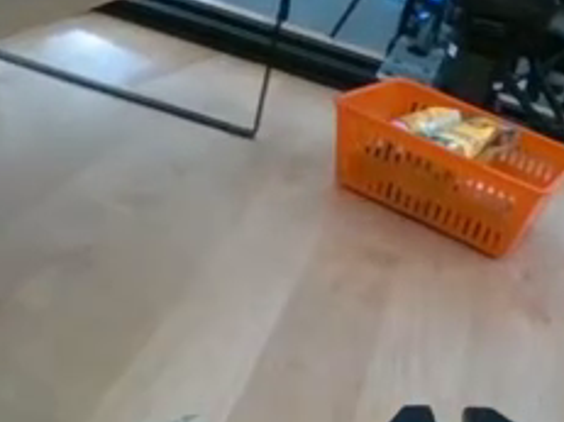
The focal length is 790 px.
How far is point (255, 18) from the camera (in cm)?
78.0
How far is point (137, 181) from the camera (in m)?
0.479
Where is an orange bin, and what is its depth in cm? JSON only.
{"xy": [477, 198], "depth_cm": 50.8}
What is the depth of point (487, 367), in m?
0.409
